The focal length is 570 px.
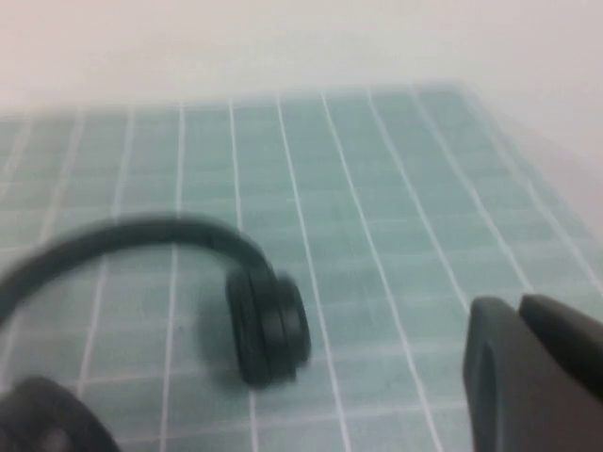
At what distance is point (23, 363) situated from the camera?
34.2 cm

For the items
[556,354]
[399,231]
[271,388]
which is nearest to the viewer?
[556,354]

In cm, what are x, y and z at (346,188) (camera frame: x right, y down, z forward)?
(4.4, -3.7, 47.7)

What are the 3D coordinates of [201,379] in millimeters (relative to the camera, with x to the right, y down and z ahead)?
(-54, 86, 334)

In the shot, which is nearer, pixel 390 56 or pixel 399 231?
pixel 399 231

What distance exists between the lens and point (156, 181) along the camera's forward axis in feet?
1.581

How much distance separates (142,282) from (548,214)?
1.033 ft

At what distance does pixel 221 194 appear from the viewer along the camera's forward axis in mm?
469

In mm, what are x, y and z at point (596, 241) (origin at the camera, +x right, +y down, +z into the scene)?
(226, 7, 429)

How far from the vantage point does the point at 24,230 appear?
43.3 centimetres

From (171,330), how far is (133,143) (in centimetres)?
23.0

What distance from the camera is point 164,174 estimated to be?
489 millimetres

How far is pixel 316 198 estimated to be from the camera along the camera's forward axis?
467 millimetres

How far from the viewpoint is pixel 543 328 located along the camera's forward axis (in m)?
0.097

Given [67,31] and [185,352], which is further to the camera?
[67,31]

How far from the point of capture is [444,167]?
19.74 inches

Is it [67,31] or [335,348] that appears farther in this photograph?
[67,31]

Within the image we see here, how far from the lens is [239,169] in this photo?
19.53 inches

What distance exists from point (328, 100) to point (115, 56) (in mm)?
212

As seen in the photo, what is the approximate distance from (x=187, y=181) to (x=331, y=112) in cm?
17.3

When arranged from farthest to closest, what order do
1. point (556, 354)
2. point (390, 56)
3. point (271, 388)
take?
point (390, 56) > point (271, 388) > point (556, 354)

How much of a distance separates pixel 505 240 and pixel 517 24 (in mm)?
260
